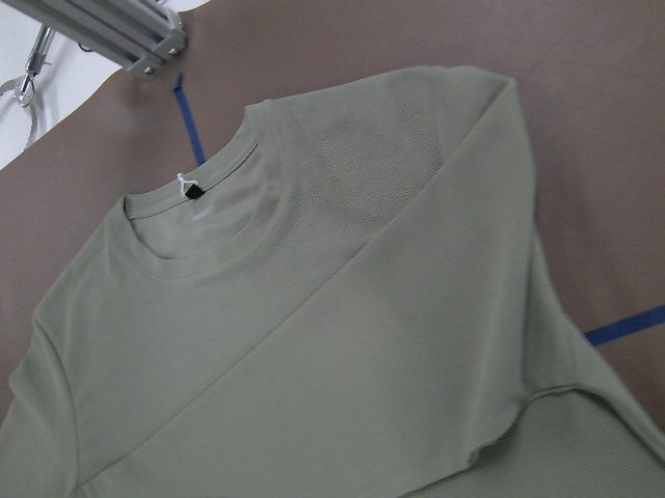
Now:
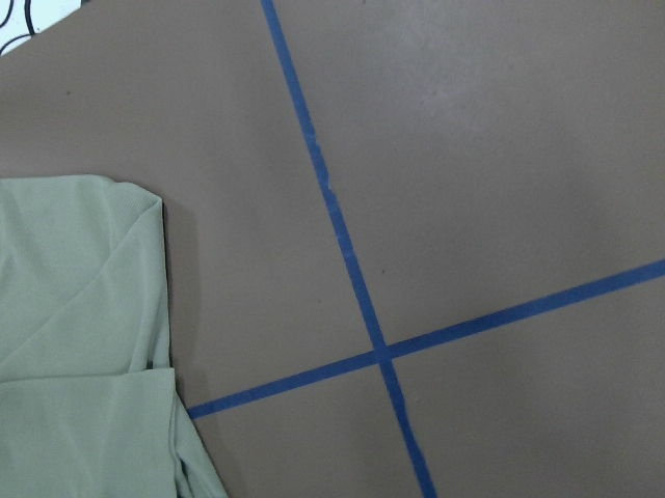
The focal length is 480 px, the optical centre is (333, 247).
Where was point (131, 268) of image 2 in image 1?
[484, 167]
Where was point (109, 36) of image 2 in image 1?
out of view
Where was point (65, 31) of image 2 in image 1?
out of view
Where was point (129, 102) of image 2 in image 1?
out of view
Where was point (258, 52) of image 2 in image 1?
out of view
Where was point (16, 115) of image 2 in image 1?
[286, 26]
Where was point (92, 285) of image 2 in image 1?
[425, 198]
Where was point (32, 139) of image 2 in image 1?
[313, 47]
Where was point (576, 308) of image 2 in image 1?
out of view
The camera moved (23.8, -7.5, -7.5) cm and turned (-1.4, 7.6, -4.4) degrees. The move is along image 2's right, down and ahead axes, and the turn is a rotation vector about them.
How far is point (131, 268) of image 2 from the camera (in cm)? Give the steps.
In image 1: (484, 167)
Lens distortion: small
With the camera's turn undone = (484, 167) rotated by (1.4, -7.6, 4.4) degrees = (423, 167)
Disparity in x = 423 - 131 = 292 px
Pixels from centre = 423 - 333 = 90 px
Depth = (focal length * move right - pixels from centre * move ahead) / disparity = (480 * 23.8 - 90 * (-7.5)) / 292 = (11424 - (-675)) / 292 = 12099 / 292 = 41.4 cm
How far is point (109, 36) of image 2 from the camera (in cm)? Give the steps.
In image 1: out of view, so can't triangulate
Estimated depth ≈ 45.2 cm
